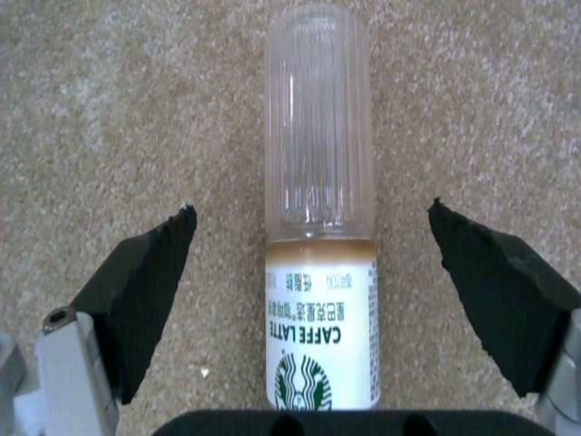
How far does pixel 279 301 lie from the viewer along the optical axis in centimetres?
11.9

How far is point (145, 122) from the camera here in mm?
167

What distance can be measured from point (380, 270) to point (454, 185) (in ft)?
0.197

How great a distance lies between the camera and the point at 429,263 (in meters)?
0.171

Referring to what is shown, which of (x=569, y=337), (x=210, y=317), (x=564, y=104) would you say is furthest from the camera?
(x=564, y=104)

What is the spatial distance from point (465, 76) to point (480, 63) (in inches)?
0.49

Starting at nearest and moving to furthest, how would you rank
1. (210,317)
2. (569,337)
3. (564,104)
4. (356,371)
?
(569,337) → (356,371) → (210,317) → (564,104)

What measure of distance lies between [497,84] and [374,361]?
157mm

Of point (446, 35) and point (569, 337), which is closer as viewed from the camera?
point (569, 337)

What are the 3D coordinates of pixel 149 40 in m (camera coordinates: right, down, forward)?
(-0.082, -0.078, 0.171)

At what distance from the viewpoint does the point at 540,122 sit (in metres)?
0.183

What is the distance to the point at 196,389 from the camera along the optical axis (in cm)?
15.6

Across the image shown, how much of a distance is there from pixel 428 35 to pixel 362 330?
0.485 ft

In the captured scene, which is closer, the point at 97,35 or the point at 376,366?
the point at 376,366

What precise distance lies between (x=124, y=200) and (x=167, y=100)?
4.9 cm

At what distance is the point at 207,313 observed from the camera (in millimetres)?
160

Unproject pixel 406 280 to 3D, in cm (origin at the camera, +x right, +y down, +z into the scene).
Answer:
(6.7, 2.6, 16.9)

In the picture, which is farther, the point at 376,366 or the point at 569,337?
the point at 376,366

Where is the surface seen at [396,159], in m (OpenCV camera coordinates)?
(0.063, -0.026, 0.175)

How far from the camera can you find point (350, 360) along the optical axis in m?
0.113

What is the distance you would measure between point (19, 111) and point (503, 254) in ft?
0.763

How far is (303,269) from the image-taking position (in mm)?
115

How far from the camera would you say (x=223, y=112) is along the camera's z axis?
0.558 ft
